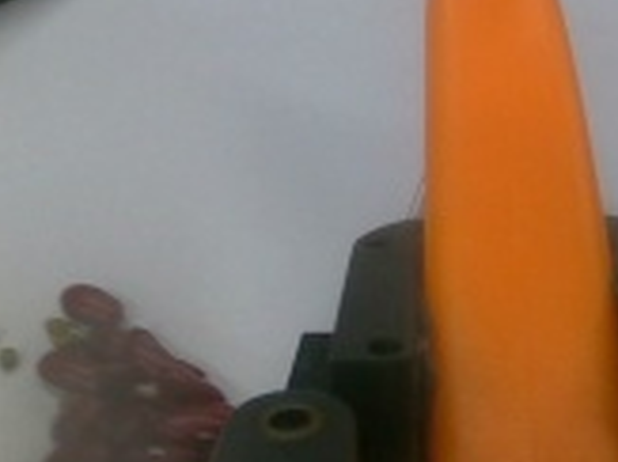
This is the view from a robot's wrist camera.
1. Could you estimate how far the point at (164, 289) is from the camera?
The point at (164, 289) sits about 19.7 cm away.
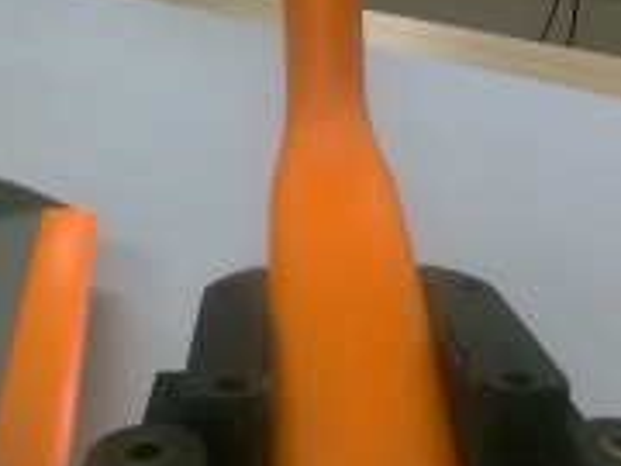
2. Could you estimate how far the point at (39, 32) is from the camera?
The point at (39, 32) sits about 44.2 cm away.
